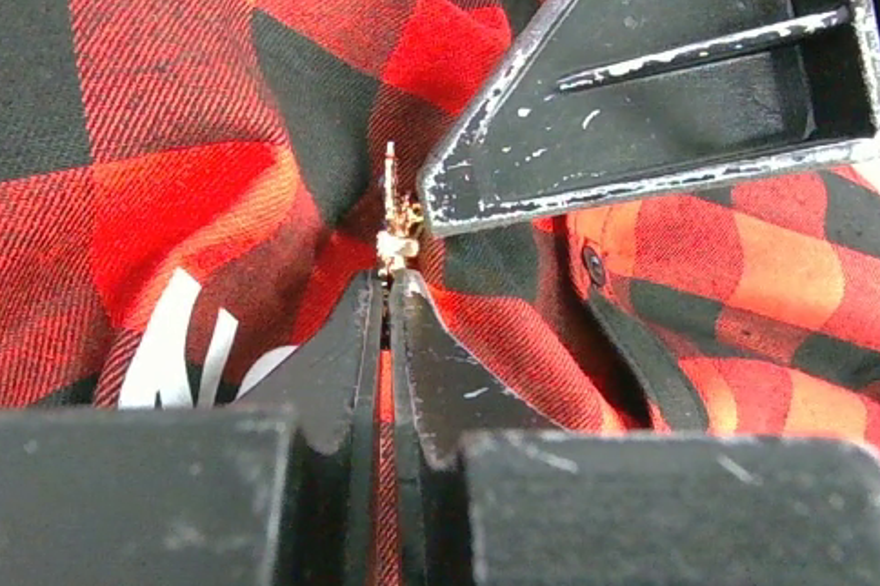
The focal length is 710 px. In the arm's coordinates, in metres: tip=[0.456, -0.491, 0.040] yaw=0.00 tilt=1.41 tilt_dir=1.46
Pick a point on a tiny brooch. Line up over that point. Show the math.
Tiny brooch: at (399, 237)
Spot straight below the gripper: (386, 289)
Error right in the picture ≈ -0.002 m
Error up in the picture ≈ 0.008 m
Picture right, in the arm's axes = (cos(yaw), sin(yaw)) = (cos(0.00), sin(0.00)) = (1.000, 0.000)
Picture up, in the arm's axes = (-sin(yaw), cos(yaw)) = (0.000, 1.000)
Move = error right · picture right + error up · picture up = -0.002 · (1.000, 0.000) + 0.008 · (0.000, 1.000) = (-0.002, 0.008) m
Goal = tip + move = (0.456, -0.491) + (-0.002, 0.008) = (0.454, -0.483) m
Distance to move = √((-0.002)² + 0.008²) = 0.008 m
Lined up before the move (within 0.02 m)? 0.008 < 0.02, so yes
